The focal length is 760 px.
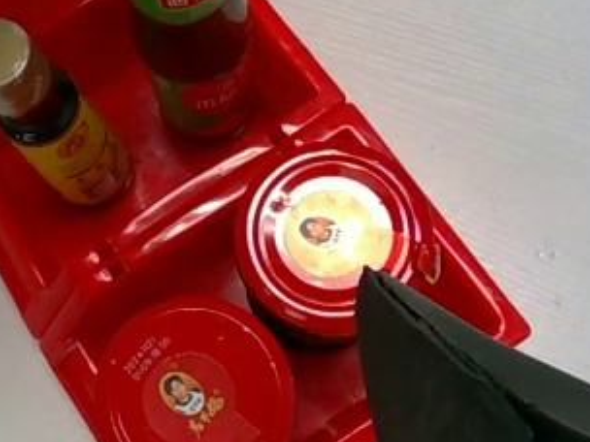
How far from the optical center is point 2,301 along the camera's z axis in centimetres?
38.9

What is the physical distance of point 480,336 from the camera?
114mm

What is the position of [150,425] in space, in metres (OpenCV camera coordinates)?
(-0.047, 0.066, 0.243)

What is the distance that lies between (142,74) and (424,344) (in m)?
0.335

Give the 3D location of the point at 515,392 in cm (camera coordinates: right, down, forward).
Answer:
(2.5, 2.0, 9.3)

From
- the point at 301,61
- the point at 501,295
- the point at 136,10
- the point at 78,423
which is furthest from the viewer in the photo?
the point at 78,423

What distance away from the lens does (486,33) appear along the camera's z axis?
0.427 metres

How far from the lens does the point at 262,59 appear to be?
0.357 m

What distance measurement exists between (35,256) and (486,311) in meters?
0.206

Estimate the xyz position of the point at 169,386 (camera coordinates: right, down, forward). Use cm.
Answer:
(-4.1, 5.4, 24.6)

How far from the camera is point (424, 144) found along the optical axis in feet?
1.352

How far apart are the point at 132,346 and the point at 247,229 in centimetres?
5.5

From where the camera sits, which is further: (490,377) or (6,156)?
(6,156)

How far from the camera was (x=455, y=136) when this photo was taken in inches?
16.26

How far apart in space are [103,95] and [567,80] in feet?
0.814

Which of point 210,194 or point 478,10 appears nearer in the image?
point 210,194

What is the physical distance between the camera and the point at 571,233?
401mm

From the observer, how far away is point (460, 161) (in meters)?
0.410

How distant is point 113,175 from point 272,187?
13.8 cm

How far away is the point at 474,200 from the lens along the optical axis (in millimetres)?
405

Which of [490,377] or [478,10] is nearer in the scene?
[490,377]

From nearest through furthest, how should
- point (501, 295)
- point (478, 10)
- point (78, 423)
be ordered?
point (501, 295) < point (78, 423) < point (478, 10)

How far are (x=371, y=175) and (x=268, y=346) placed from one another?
2.63 inches
